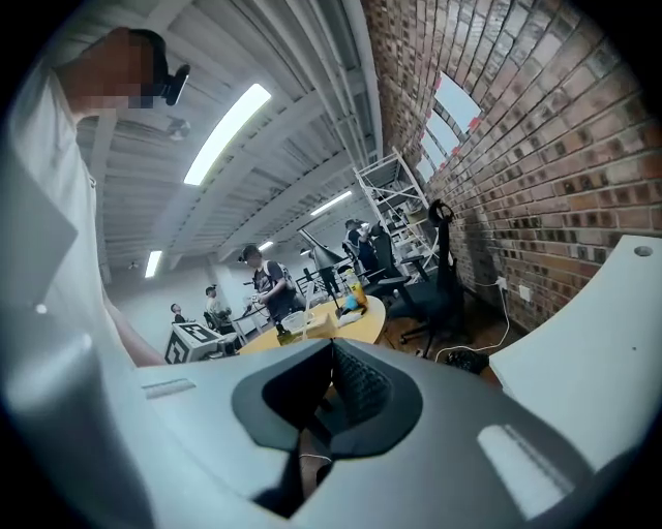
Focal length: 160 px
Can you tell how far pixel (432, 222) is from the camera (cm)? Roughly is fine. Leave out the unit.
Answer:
88
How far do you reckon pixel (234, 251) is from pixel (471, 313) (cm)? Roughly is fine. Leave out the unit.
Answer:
575
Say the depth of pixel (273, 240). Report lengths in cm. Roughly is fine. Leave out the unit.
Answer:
477
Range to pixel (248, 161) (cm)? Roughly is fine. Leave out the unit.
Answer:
186
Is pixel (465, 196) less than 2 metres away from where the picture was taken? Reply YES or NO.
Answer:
YES
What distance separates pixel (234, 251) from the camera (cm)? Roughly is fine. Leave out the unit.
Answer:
457
